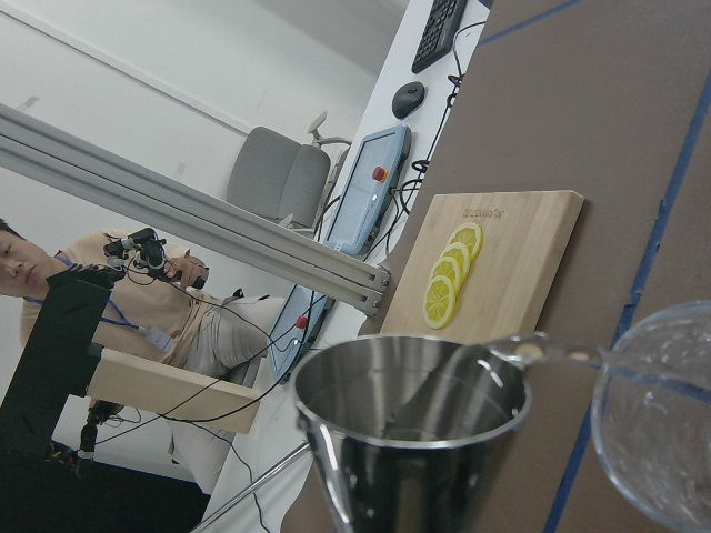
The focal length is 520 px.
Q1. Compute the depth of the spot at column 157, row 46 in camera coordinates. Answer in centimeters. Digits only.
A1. 239.1

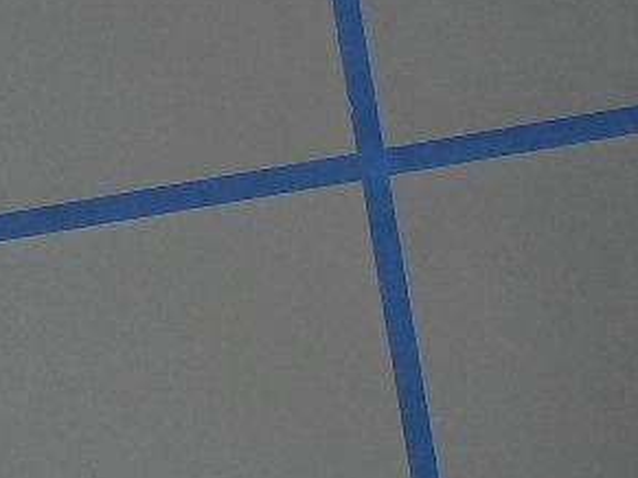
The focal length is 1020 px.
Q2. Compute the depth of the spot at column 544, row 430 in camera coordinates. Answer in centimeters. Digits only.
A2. 36.4

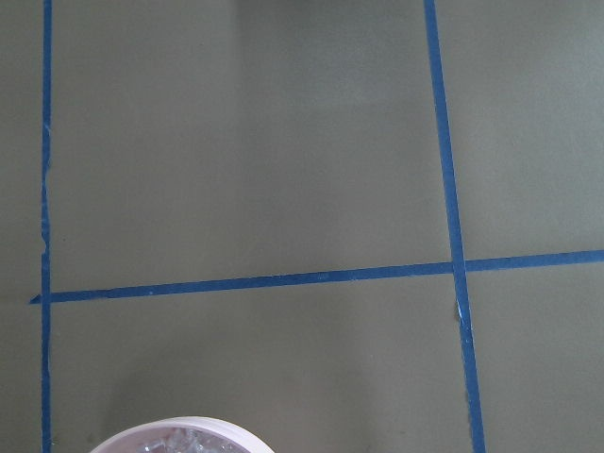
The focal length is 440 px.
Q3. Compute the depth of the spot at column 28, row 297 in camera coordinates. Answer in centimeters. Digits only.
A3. 44.4

